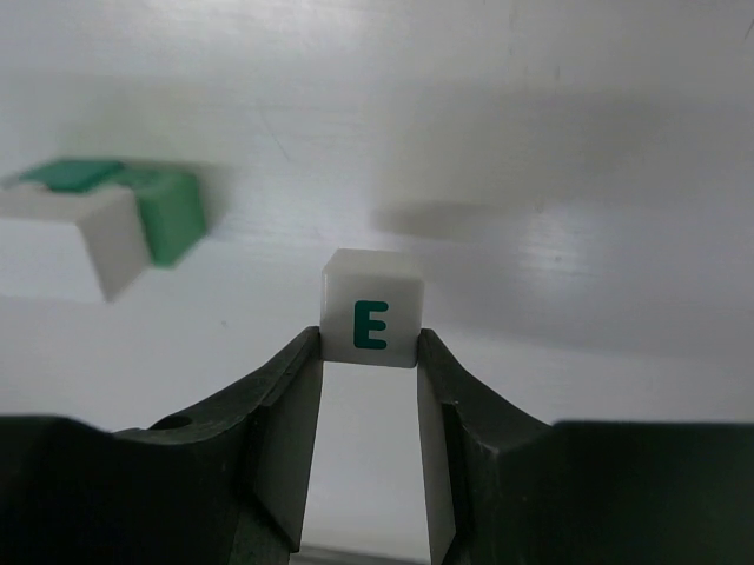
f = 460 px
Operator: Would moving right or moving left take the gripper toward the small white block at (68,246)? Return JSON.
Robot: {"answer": "left"}
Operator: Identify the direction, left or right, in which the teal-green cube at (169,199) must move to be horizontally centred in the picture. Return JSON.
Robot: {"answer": "right"}
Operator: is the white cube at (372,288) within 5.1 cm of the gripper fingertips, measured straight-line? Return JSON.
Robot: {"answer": true}
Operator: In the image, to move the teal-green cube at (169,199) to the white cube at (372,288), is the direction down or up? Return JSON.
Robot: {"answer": "down"}
